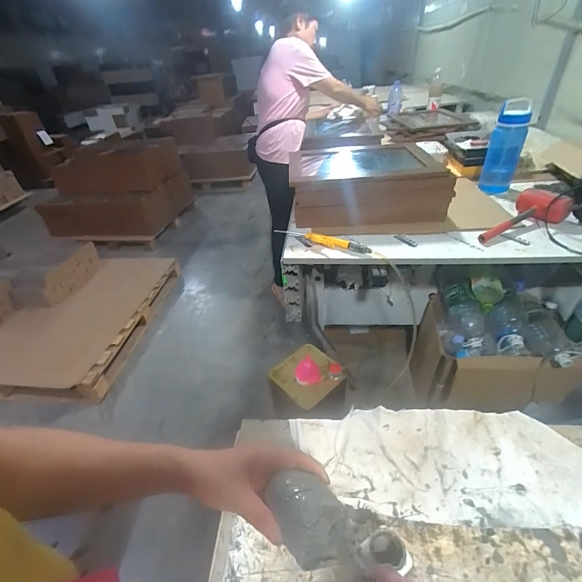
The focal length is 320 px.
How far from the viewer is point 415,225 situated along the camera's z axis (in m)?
1.002

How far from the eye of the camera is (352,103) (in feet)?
5.663

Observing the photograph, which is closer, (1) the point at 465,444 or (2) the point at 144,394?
(1) the point at 465,444

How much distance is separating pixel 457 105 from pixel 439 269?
181.7 cm

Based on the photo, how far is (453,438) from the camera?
421 mm

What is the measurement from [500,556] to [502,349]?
0.842 m

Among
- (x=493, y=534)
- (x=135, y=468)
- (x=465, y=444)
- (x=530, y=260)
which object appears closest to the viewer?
(x=135, y=468)

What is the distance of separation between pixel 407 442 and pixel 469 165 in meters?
1.225

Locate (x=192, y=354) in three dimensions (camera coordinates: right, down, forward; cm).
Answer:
(-56.4, 36.3, 181.2)

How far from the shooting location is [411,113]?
200.4 centimetres

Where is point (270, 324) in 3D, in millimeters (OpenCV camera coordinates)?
(-128, 214, 2008)

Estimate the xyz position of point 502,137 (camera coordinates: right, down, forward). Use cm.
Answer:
(71.2, -51.5, 106.5)

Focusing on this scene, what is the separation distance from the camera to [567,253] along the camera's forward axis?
817 millimetres

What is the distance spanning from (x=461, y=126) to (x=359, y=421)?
1.672 m

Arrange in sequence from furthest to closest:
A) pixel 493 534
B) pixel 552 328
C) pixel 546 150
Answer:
pixel 546 150 > pixel 552 328 > pixel 493 534

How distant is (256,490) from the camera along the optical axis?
30.6cm

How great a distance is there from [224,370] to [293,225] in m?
0.971

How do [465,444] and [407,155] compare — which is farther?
[407,155]

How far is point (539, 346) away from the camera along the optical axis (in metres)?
1.081

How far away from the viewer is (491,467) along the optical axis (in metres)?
0.400

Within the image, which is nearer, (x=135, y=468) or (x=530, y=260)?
(x=135, y=468)

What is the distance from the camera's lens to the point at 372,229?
1.005 m

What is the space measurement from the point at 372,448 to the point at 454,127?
1666mm
